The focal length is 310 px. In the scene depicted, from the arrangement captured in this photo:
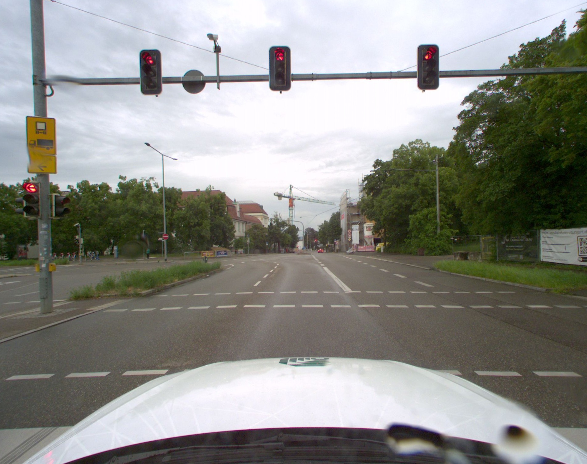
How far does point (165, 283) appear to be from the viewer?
12.2 metres

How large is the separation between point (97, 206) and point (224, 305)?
5245cm

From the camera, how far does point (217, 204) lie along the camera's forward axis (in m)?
59.2

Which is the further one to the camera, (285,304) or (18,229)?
(18,229)

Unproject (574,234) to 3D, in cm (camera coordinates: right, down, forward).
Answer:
(1352, 12, 1441)

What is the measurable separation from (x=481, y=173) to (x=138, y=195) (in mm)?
51236

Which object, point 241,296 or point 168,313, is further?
point 241,296

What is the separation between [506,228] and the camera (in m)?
18.1

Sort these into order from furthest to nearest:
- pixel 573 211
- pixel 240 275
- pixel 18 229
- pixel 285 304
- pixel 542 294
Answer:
pixel 18 229 > pixel 573 211 > pixel 240 275 > pixel 542 294 > pixel 285 304

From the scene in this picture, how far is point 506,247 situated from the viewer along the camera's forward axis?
761 inches

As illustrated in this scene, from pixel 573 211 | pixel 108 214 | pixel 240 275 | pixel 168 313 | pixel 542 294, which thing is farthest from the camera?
pixel 108 214

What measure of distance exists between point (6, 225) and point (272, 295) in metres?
53.0

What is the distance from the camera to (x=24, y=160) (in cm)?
757

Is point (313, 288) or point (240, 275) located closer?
point (313, 288)

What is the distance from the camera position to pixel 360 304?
7501mm

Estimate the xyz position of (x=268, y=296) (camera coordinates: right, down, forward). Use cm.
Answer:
(-72, 187, 886)

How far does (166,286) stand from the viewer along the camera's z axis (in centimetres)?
1168

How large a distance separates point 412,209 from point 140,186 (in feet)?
138

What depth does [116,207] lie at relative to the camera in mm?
53320

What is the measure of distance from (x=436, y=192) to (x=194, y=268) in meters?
30.5

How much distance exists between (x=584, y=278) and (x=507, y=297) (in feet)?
12.7

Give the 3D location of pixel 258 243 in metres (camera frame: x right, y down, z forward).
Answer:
(-8.99, 2.95, 79.23)

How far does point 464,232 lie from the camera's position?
1618 inches
